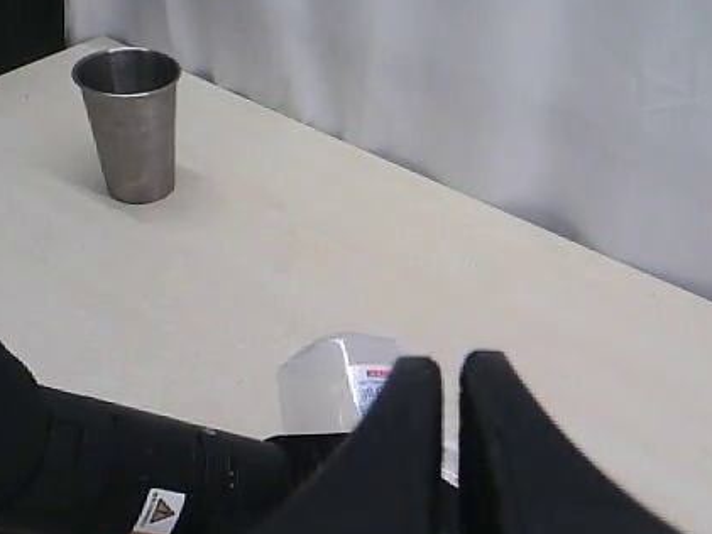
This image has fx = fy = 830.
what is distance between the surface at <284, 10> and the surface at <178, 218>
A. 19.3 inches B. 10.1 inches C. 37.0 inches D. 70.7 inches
B. 10.1 inches
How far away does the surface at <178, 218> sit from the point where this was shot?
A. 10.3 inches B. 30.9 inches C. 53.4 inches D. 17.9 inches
B. 30.9 inches
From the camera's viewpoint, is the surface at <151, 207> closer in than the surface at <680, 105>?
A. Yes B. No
B. No
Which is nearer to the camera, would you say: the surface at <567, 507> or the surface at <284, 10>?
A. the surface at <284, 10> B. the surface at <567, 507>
B. the surface at <567, 507>
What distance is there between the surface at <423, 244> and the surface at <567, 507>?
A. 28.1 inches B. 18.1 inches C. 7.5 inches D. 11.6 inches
A. 28.1 inches
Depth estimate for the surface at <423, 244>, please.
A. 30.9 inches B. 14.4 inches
A. 30.9 inches
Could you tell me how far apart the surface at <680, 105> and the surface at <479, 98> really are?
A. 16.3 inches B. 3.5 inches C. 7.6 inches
C. 7.6 inches
